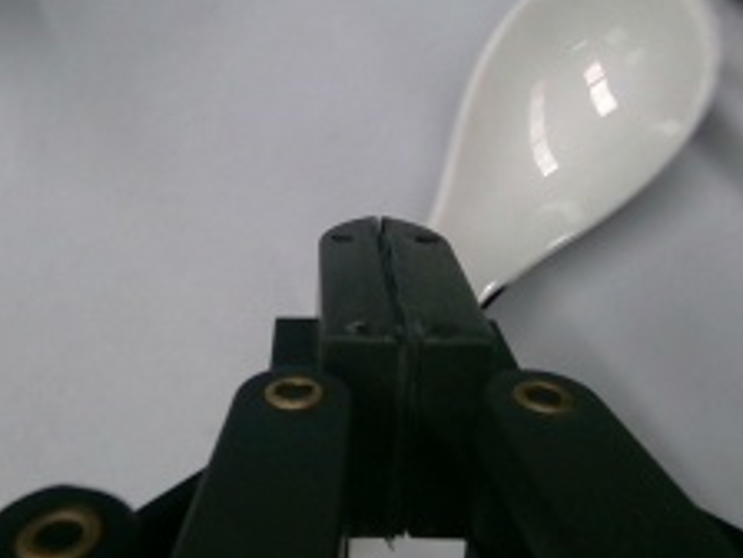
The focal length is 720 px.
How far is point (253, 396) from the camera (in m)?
0.068
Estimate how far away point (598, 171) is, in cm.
13.5
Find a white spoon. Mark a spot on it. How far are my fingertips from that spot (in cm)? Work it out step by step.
Where the fingertips would meet: pixel (361, 264), depth: about 11.2 cm
White spoon: pixel (578, 124), depth: about 13.7 cm
Ahead = object depth - fingertip depth = 13.7 - 11.2 = 2.5 cm
Right of the fingertips: about 4.3 cm
Down from the fingertips: about -2.5 cm
Total distance = sqrt(ahead^2 + right^2 + down^2) = sqrt(2.5^2 + 4.3^2 + (-2.5)^2) = 5.6 cm
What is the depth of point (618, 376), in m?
0.132
